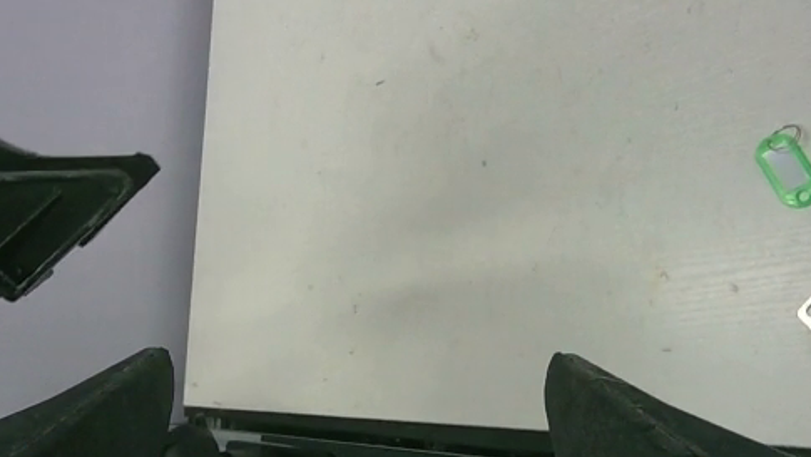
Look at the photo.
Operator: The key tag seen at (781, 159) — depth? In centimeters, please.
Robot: Somewhere near 39.0 cm.
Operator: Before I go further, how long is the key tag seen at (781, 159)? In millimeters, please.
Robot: It's 49 mm long.
